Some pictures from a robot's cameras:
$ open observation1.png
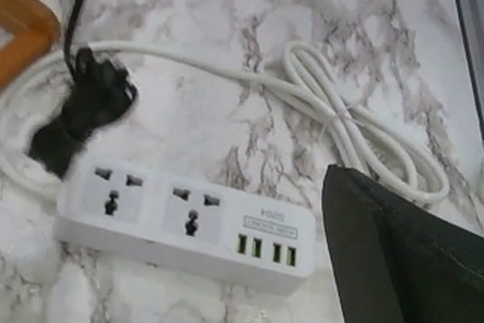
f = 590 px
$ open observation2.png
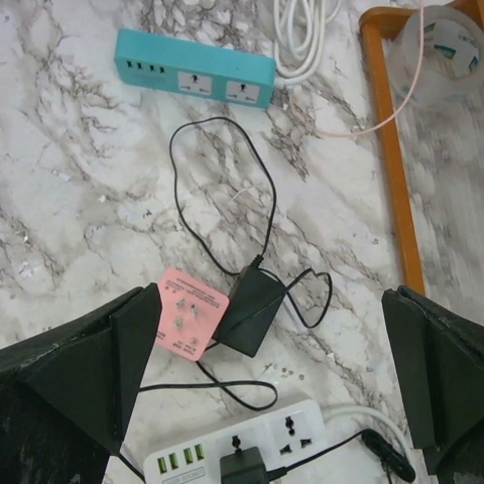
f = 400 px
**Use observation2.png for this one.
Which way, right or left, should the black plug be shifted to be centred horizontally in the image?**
Left.

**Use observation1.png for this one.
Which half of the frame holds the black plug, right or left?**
Left.

